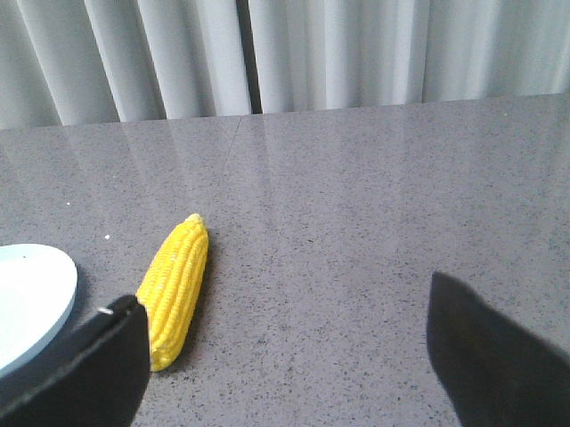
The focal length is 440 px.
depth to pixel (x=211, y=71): 0.76 metres.
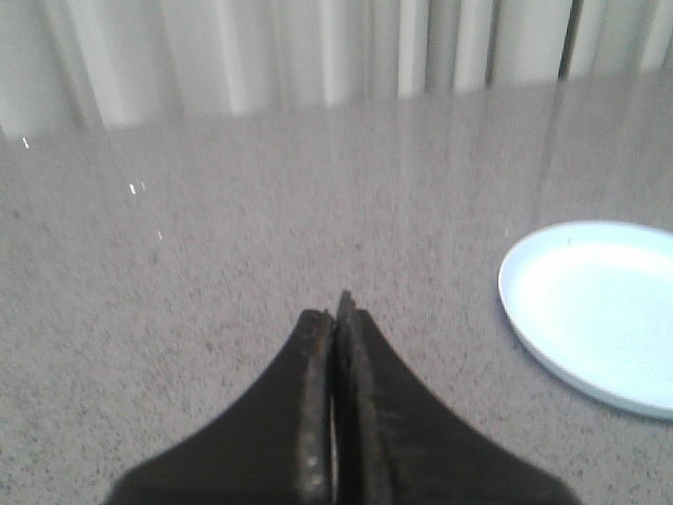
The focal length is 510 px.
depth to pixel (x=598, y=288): 0.40 metres.
